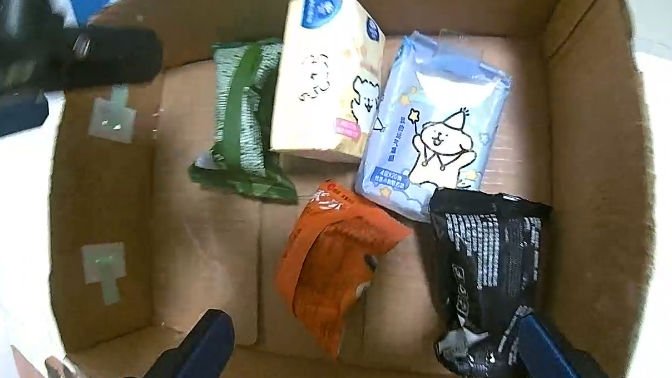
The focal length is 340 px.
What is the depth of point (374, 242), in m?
0.174
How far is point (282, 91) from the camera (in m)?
0.163
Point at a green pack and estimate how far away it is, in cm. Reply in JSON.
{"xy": [240, 164], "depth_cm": 18.6}
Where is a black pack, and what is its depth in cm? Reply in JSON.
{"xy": [487, 236], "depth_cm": 16.9}
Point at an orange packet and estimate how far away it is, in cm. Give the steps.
Pixel: (326, 267)
Edge pixels: (288, 240), (366, 287)
Size in the image = √((366 - 288)² + (287 - 240)²) = 91 px
True size ≈ 4.9 cm
Distance from the camera = focal length × true size / size in the image = 340 × 4.9 / 91 = 18.3 cm
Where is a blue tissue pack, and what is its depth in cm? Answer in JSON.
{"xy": [438, 118], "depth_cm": 17.4}
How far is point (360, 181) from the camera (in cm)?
17.9
